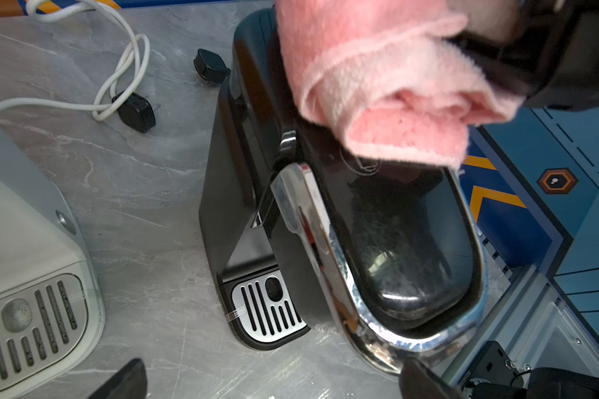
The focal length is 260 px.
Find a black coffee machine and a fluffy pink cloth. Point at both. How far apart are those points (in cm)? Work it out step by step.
Black coffee machine: pixel (340, 236), depth ≈ 10.9 cm
Fluffy pink cloth: pixel (381, 82), depth ≈ 8.9 cm
Gap in the image plane ≈ 5.2 cm
Depth gap = 10.9 - 8.9 = 2.0 cm
Straight-line distance = √(gap in the image plane² + depth gap²) = √(5.2² + 2.0²) = 5.6 cm
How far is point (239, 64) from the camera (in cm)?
13.9
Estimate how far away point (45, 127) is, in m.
0.316
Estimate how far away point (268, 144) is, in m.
0.125
